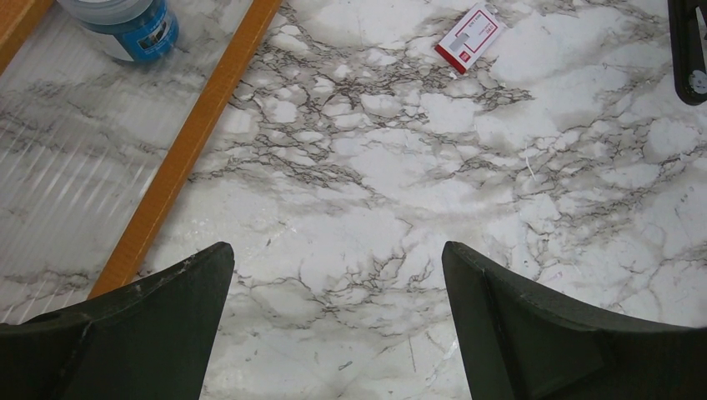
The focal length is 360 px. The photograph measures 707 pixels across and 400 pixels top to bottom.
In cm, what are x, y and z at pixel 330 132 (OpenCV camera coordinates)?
(-2.4, -6.6, 32.9)

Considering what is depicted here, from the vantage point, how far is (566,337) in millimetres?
66

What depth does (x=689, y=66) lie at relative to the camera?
1.365 feet

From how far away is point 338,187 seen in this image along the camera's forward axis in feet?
1.061

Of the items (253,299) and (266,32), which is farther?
(266,32)

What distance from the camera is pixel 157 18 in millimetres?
263

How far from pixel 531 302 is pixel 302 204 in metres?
0.249

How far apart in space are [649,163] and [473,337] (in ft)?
1.323

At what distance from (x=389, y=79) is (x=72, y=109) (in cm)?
27.3

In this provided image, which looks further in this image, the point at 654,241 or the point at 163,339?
the point at 654,241

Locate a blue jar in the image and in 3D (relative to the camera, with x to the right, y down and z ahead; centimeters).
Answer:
(125,25), at (-16.0, -12.4, 24.7)

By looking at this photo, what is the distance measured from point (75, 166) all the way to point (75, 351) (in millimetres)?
288

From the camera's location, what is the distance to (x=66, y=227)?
0.912 feet

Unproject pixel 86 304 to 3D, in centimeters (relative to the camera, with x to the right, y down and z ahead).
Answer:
(-6.3, 2.3, 8.3)

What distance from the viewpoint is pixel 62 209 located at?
0.279m

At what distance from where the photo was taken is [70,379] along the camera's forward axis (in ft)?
0.204

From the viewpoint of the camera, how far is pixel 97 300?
86mm

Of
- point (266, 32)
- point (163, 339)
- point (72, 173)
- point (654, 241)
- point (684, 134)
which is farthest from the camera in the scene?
point (684, 134)
